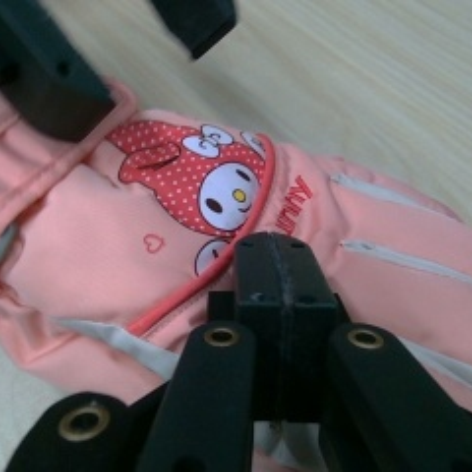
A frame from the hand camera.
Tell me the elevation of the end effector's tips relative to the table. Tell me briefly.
I'd estimate 5.8 centimeters.

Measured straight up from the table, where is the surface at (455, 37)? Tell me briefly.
It's 0.0 centimeters up.

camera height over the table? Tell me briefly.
The camera is at 15.8 centimeters.

